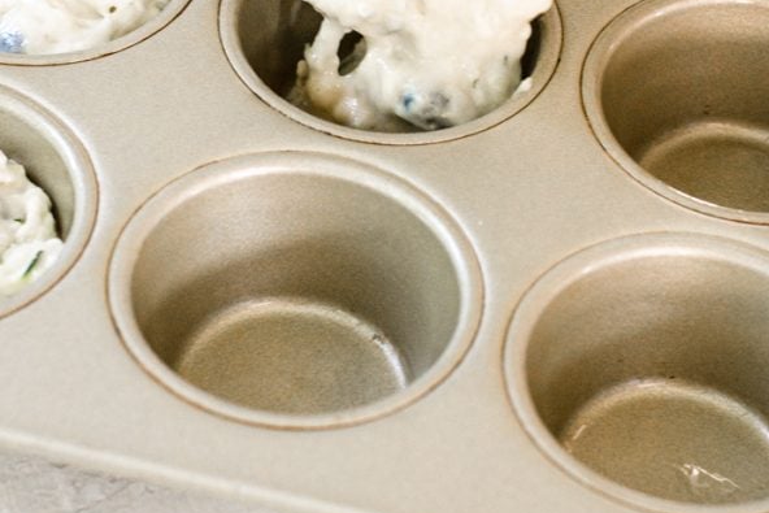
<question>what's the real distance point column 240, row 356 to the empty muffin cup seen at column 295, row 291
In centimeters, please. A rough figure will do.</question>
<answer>2 cm.</answer>
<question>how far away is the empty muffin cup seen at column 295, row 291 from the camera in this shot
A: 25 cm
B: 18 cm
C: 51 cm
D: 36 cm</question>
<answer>C</answer>
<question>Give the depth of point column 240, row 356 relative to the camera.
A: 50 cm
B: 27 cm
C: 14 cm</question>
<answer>A</answer>
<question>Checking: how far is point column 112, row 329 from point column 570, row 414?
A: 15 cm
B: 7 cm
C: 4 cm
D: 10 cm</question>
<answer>D</answer>
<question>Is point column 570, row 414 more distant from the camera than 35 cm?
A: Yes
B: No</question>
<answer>A</answer>
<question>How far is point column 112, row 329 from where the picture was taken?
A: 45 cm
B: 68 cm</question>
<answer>A</answer>
